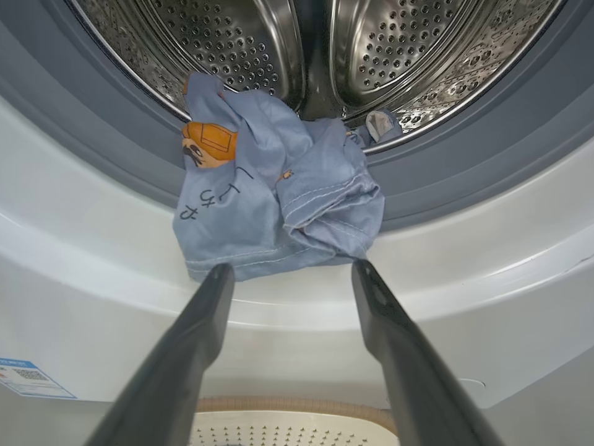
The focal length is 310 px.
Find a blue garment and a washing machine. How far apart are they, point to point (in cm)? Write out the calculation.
Blue garment: pixel (279, 211), depth: about 15.6 cm
Washing machine: pixel (534, 174), depth: about 15.6 cm
Gap across the image: about 13.6 cm
Depth gap = 15.6 - 15.6 = 0.0 cm
Total distance = sqrt(gap across the image^2 + depth gap^2) = sqrt(13.6^2 + 0.0^2) = 13.6 cm
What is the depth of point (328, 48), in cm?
39.8
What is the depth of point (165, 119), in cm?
17.8
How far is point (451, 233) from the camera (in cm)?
18.3
